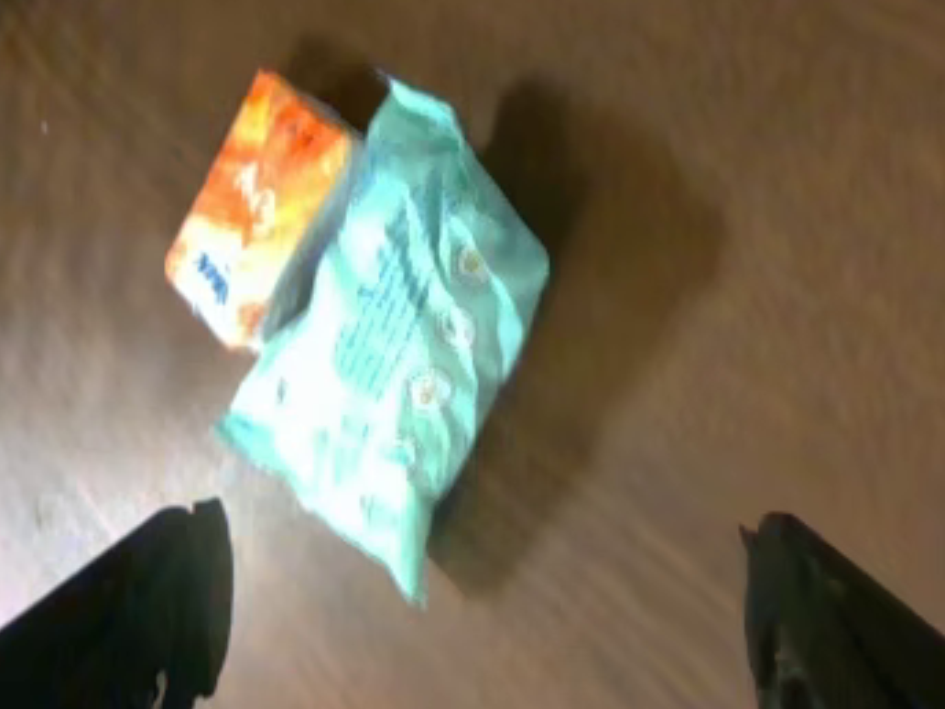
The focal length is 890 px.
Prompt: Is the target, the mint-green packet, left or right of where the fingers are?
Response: Left, judging by the image.

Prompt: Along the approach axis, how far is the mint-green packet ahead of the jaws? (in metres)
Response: 0.12 m from the fingertips.

